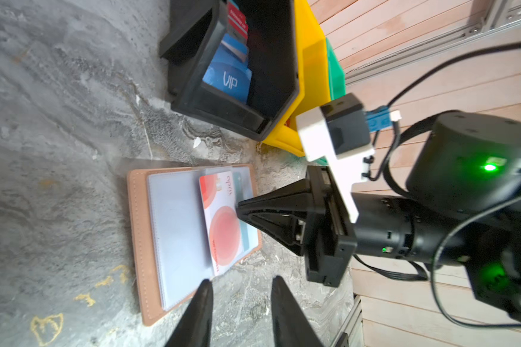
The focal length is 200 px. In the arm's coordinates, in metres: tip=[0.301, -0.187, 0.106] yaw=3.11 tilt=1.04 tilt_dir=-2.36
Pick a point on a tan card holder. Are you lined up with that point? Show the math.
Tan card holder: pixel (137, 225)
Where the gripper would land if lowered vertically: (149, 265)
Error right in the picture ≈ -0.011 m
Error up in the picture ≈ 0.028 m
Picture right, in the arm's axes = (cos(yaw), sin(yaw)) = (cos(3.11), sin(3.11)) = (-1.000, 0.032)
Picture up, in the arm's axes = (-sin(yaw), cos(yaw)) = (-0.032, -1.000)
Move = error right · picture right + error up · picture up = -0.011 · (-1.000, 0.032) + 0.028 · (-0.032, -1.000) = (0.010, -0.028) m
New position = tip + move = (0.301, -0.187) + (0.010, -0.028) = (0.311, -0.215) m
Length of the move = √(0.010² + (-0.028)²) = 0.030 m
Lined up (within 0.02 m)? 0.030 ≥ 0.02, so no
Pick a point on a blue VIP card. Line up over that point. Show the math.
Blue VIP card: pixel (228, 79)
Where the gripper would land if lowered vertically: (149, 265)
Error right in the picture ≈ 0.061 m
Error up in the picture ≈ 0.171 m
Picture right, in the arm's axes = (cos(yaw), sin(yaw)) = (cos(3.11), sin(3.11)) = (-1.000, 0.032)
Picture up, in the arm's axes = (-sin(yaw), cos(yaw)) = (-0.032, -1.000)
Move = error right · picture right + error up · picture up = 0.061 · (-1.000, 0.032) + 0.171 · (-0.032, -1.000) = (-0.066, -0.169) m
New position = tip + move = (0.301, -0.187) + (-0.066, -0.169) = (0.235, -0.356) m
Length of the move = √((-0.066)² + (-0.169)²) = 0.181 m
Already lined up (within 0.02 m)? 0.181 ≥ 0.02, so no
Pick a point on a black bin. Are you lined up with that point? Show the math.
Black bin: pixel (209, 107)
Where the gripper would land if lowered vertically: (149, 265)
Error right in the picture ≈ 0.024 m
Error up in the picture ≈ 0.119 m
Picture right, in the arm's axes = (cos(yaw), sin(yaw)) = (cos(3.11), sin(3.11)) = (-1.000, 0.032)
Picture up, in the arm's axes = (-sin(yaw), cos(yaw)) = (-0.032, -1.000)
Move = error right · picture right + error up · picture up = 0.024 · (-1.000, 0.032) + 0.119 · (-0.032, -1.000) = (-0.028, -0.118) m
New position = tip + move = (0.301, -0.187) + (-0.028, -0.118) = (0.273, -0.305) m
Length of the move = √((-0.028)² + (-0.118)²) = 0.121 m
Lined up (within 0.02 m)? 0.121 ≥ 0.02, so no
